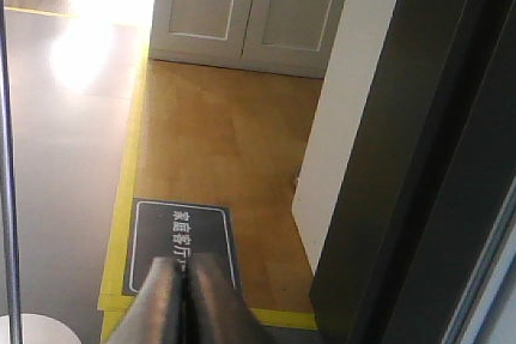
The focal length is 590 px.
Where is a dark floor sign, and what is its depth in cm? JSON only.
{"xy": [175, 230], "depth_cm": 172.9}
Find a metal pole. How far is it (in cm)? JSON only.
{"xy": [5, 161], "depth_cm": 96.7}
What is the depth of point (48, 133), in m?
2.175
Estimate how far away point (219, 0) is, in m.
2.913
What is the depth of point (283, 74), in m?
3.050
